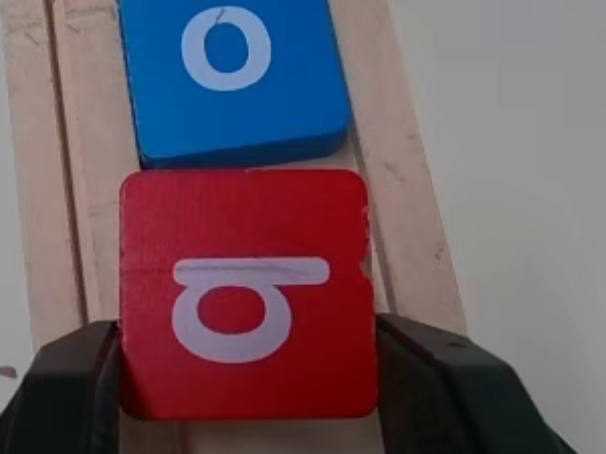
> Give me the range from the camera to the wooden tray located at [25, 89]. Tell me briefly.
From the lens, the wooden tray located at [25, 89] is about 4.9 in away.
> Give me the range from the camera to the surface at [174, 176]. Tell me briefly.
From the lens, the surface at [174, 176] is about 4.0 in away.
> Give me the range from the camera to the surface at [257, 402]. Tell me briefly.
From the lens, the surface at [257, 402] is about 3.8 in away.
> Give me the range from the camera to the surface at [273, 19]. Tell me briefly.
From the lens, the surface at [273, 19] is about 4.9 in away.
